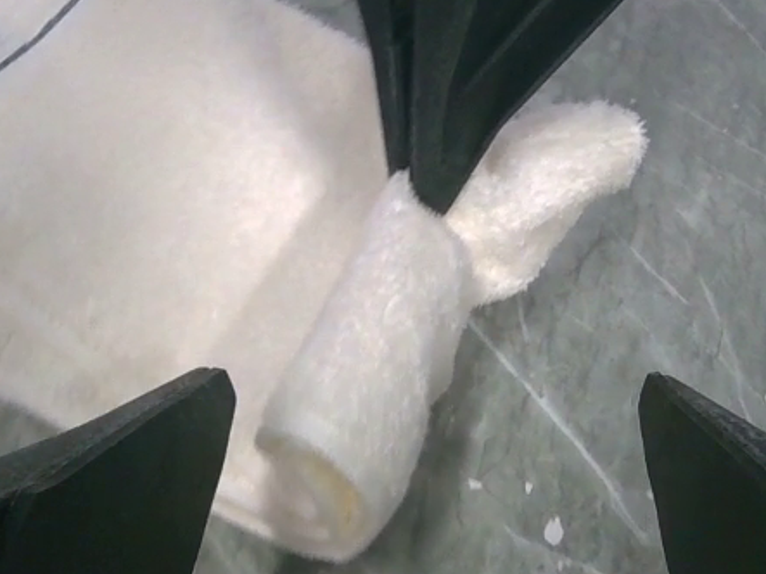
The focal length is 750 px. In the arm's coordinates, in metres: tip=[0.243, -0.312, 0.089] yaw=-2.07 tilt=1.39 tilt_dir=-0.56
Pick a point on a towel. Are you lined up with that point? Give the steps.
Towel: pixel (64, 194)
Going straight down, the gripper lands at: (414, 416)
Offset right in the image ~ -0.094 m
Offset up in the image ~ 0.072 m
Image right, in the arm's axes = (cos(yaw), sin(yaw)) = (cos(-2.07), sin(-2.07)) = (-0.479, -0.878)
Image up, in the arm's axes = (-sin(yaw), cos(yaw)) = (0.878, -0.479)
Move = offset right * image right + offset up * image up = -0.094 * (-0.479, -0.878) + 0.072 * (0.878, -0.479) = (0.108, 0.048) m
Target = tip + move = (0.243, -0.312) + (0.108, 0.048) = (0.351, -0.264) m
Distance to move = sqrt(0.108**2 + 0.048**2) = 0.118 m
Lined up (within 0.02 m)? 0.118 >= 0.02, so no
